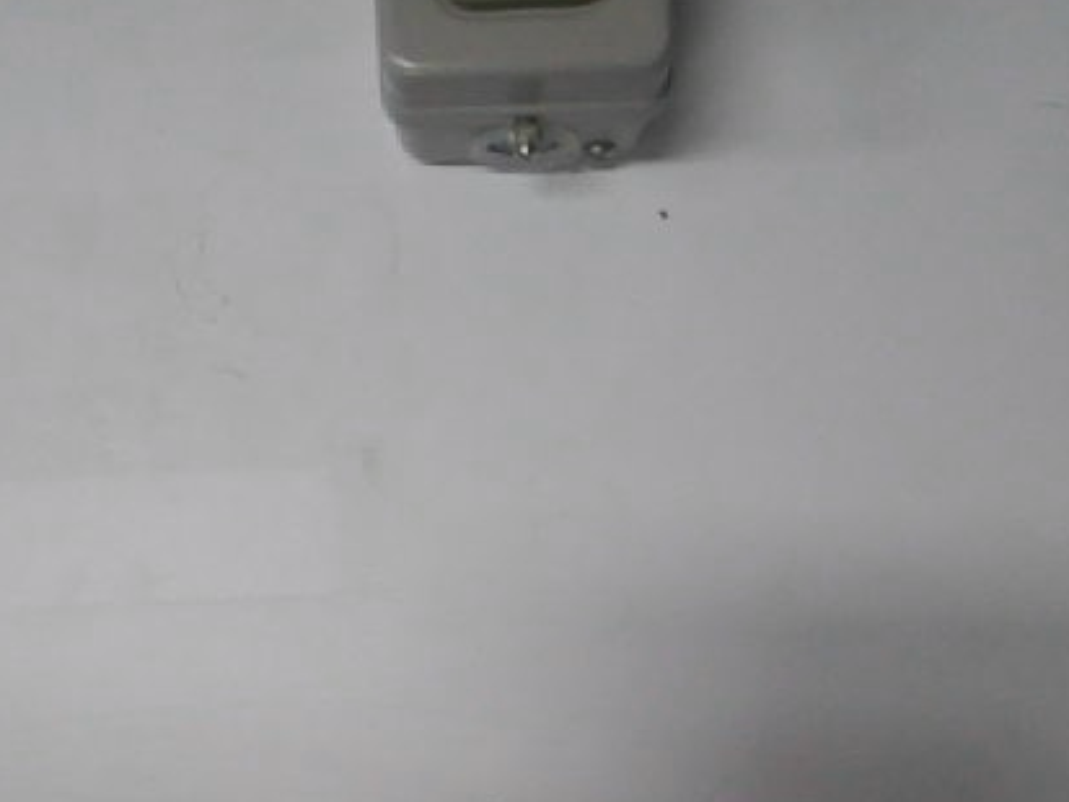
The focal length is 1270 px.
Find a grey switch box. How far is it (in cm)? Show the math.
Location: (513, 76)
Edges: (381, 77), (669, 77)
Size in pixels = 669 - 381 = 288 px
True size ~ 5.7 cm
Depth = focal length * true size / size in pixels = 1270 * 5.7 / 288 = 25.1 cm
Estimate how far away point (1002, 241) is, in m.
0.294
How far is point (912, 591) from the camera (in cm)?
29.1
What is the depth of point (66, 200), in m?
0.299
